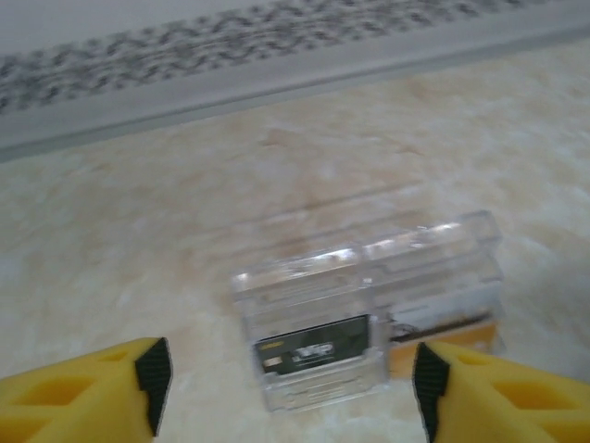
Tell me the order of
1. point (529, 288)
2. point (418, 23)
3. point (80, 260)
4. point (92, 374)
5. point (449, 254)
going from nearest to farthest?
point (92, 374) → point (449, 254) → point (529, 288) → point (80, 260) → point (418, 23)

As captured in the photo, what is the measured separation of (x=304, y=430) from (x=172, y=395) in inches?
4.72

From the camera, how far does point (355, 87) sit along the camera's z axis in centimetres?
47.0

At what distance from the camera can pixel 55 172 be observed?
0.438m

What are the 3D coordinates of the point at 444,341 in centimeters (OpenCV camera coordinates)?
(11.8, 9.5, 28.8)

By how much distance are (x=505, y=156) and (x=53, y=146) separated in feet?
1.799

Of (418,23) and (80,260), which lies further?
(418,23)

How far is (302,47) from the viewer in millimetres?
448

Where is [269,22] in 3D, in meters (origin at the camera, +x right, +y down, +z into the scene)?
(-0.029, -0.223, 0.409)

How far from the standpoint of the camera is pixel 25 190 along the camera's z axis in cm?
43.0

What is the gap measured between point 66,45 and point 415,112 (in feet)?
1.309

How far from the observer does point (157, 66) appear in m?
0.424

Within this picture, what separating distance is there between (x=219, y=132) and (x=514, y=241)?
0.350m

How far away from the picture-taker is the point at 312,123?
44.8 centimetres

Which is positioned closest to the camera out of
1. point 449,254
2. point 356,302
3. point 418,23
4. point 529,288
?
point 356,302

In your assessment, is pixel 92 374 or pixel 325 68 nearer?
pixel 92 374

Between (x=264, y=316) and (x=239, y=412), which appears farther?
(x=239, y=412)

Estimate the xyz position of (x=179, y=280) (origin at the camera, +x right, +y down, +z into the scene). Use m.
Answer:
(-0.118, 0.060, 0.367)

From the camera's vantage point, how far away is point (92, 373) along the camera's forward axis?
0.070 metres

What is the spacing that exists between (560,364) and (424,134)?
0.266m

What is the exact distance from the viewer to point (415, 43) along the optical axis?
0.476m

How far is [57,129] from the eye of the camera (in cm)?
46.4

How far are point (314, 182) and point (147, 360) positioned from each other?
342mm
